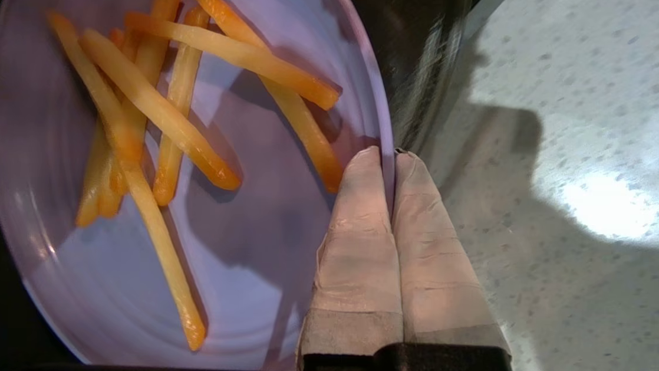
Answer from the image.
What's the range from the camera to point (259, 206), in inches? About 6.8 inches
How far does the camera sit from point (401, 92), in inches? About 6.9 inches
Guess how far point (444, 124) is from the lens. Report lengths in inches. About 7.2 inches
